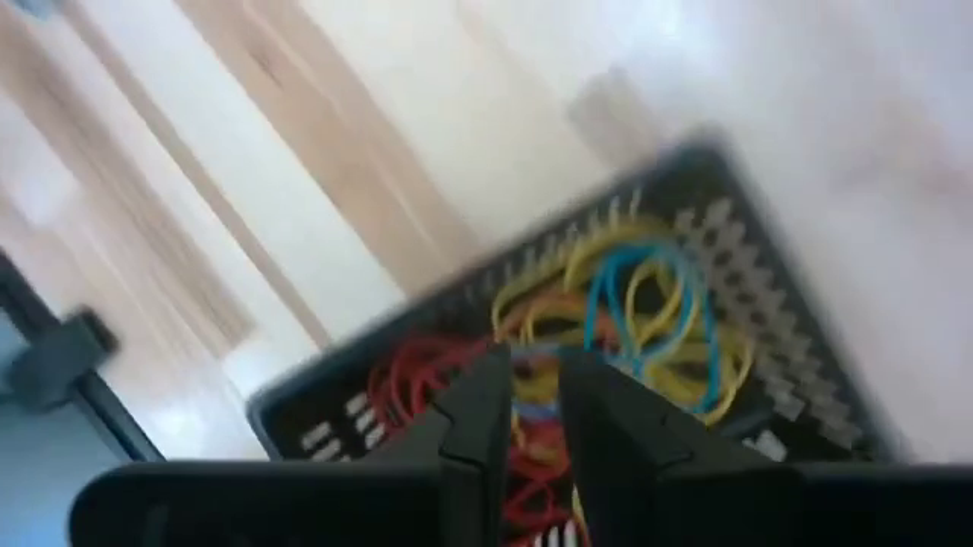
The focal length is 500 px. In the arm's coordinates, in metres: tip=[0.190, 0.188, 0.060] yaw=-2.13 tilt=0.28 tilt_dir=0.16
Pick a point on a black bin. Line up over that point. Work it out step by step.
Black bin: pixel (730, 228)
Spot straight below the gripper: (554, 301)
Gap right in the picture ≈ 0.048 m
Gap up in the picture ≈ 0.027 m
Picture right, in the arm's axes = (cos(yaw), sin(yaw)) = (cos(-2.13), sin(-2.13)) = (-0.531, -0.848)
Picture up, in the arm's axes = (-sin(yaw), cos(yaw)) = (0.848, -0.531)
Move = gap right × picture right + gap up × picture up = 0.048 × (-0.531, -0.848) + 0.027 × (0.848, -0.531) = (-0.003, -0.055) m
New position = tip + move = (0.190, 0.188) + (-0.003, -0.055) = (0.187, 0.133) m
Length of the move = √((-0.003)² + (-0.055)²) = 0.055 m
Already lined up (within 0.02 m)? 0.055 ≥ 0.02, so no
